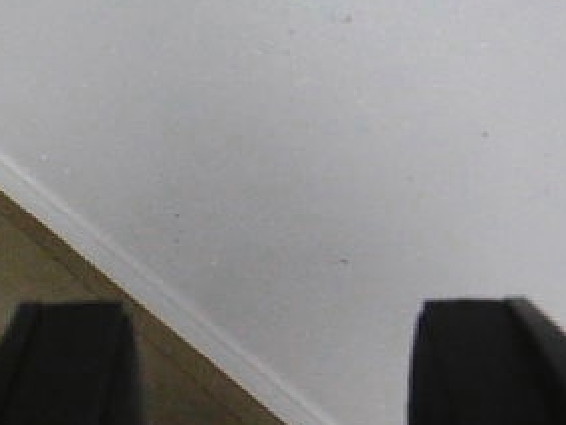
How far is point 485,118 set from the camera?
1.145 feet

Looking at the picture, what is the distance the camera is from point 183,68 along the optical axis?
0.345 meters

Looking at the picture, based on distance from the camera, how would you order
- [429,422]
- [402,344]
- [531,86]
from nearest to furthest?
1. [429,422]
2. [402,344]
3. [531,86]

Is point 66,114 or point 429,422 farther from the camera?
point 66,114

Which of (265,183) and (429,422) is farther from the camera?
(265,183)

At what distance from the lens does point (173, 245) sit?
13.06 inches

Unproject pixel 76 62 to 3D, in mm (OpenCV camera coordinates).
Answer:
(-74, -53, 343)

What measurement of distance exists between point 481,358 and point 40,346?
0.149ft

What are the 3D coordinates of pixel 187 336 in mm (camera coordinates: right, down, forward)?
(-31, 40, 327)

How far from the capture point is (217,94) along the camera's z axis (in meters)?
0.344

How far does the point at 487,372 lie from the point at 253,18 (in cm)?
26.6

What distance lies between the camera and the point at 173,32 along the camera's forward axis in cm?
34.8

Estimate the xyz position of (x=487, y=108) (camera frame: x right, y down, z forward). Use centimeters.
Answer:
(7.3, -3.7, 35.0)

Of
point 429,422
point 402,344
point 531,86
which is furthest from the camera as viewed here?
point 531,86

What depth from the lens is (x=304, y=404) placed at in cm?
32.4

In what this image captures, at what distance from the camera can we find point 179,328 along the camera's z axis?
12.87 inches

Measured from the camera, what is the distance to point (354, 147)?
0.343 metres

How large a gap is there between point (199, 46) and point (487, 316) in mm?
253

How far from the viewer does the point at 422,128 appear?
347mm

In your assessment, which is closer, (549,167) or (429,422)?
(429,422)

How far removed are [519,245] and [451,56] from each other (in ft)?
0.234

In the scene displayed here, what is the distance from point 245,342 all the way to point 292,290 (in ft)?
0.076

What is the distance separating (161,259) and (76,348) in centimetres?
22.8
